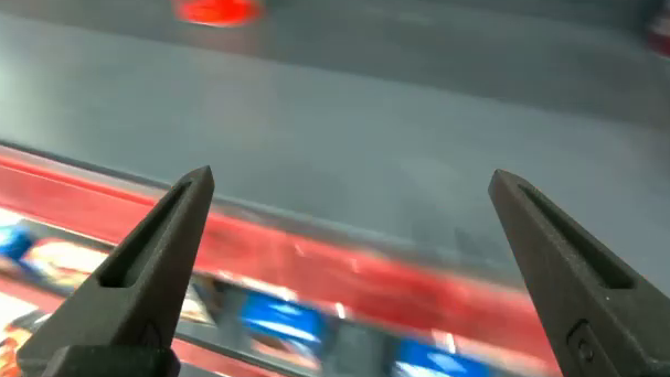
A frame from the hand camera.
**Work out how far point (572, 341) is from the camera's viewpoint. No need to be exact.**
0.08 meters, roughly.

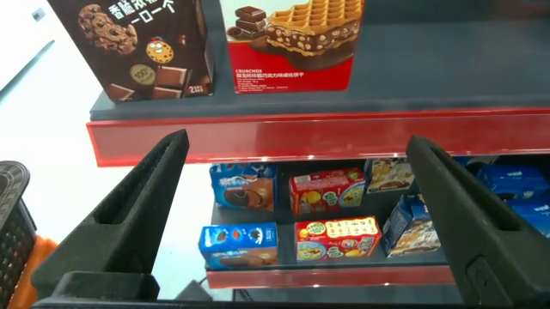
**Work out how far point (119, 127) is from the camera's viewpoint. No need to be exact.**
0.25 meters, roughly.

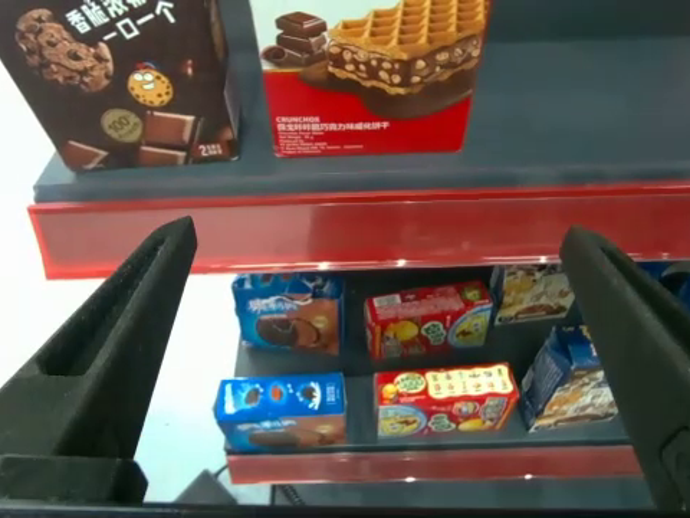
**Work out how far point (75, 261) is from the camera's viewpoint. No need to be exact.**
0.26 meters, roughly.

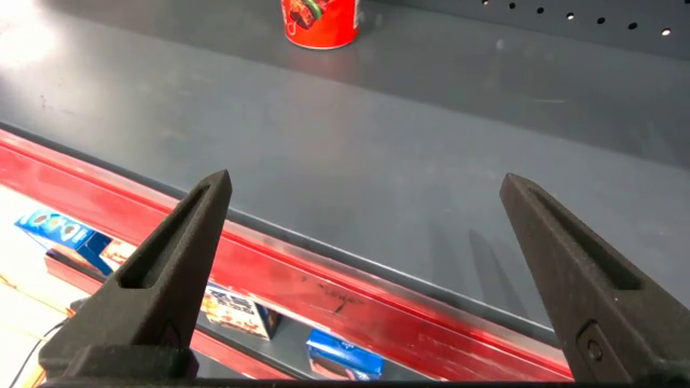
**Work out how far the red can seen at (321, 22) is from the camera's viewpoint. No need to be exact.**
0.33 meters, roughly.

